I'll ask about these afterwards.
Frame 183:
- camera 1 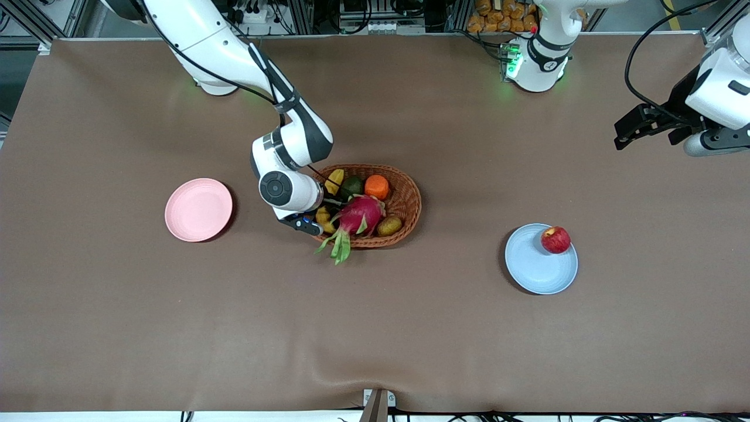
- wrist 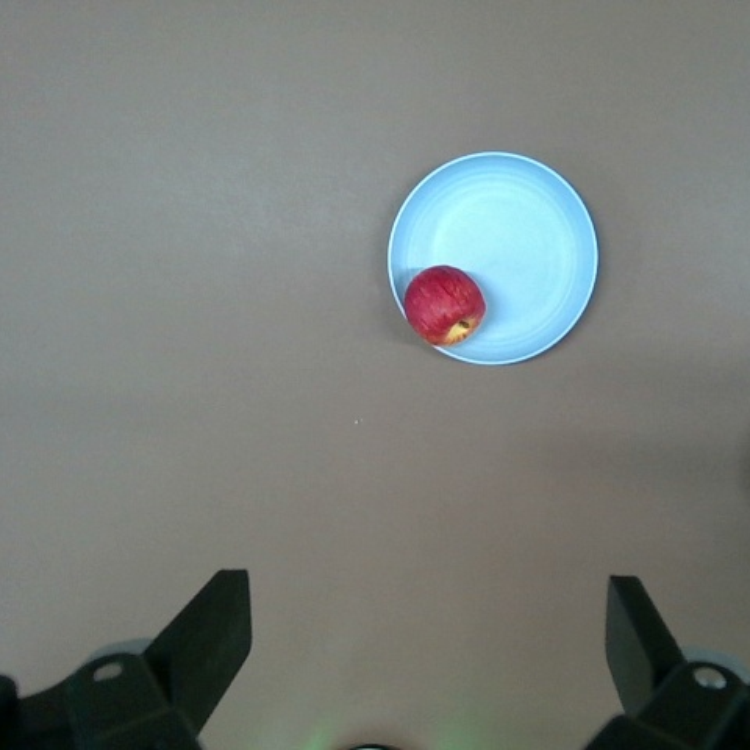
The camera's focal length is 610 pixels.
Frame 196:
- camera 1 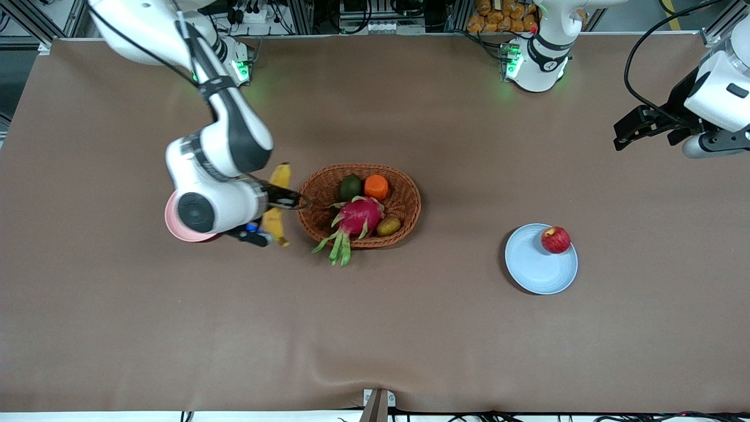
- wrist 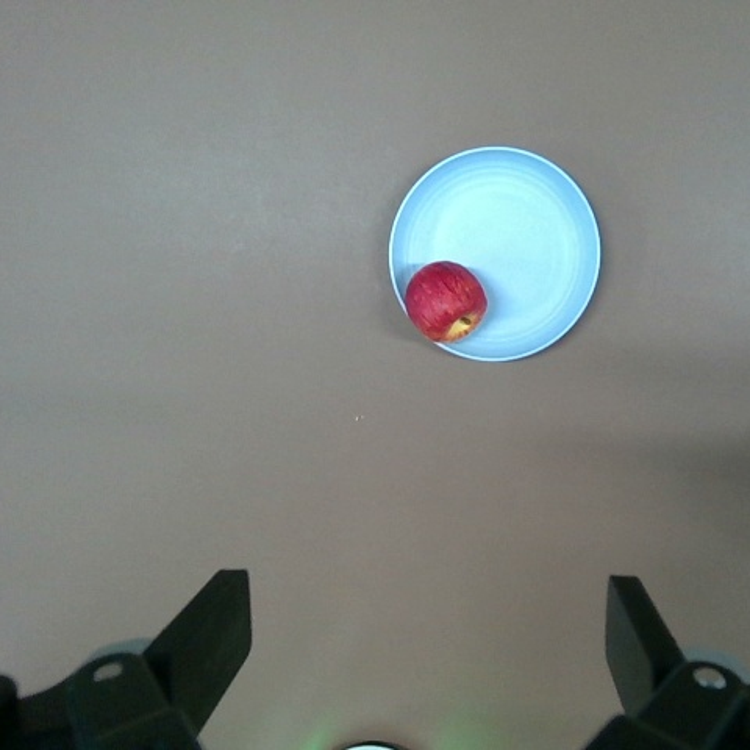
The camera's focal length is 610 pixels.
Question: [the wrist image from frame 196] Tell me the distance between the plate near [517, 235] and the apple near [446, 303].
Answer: Approx. 11.1 cm.

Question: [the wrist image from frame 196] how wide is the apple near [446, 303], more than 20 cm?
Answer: No.

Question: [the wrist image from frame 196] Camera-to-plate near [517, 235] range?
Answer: Approx. 58.6 cm.

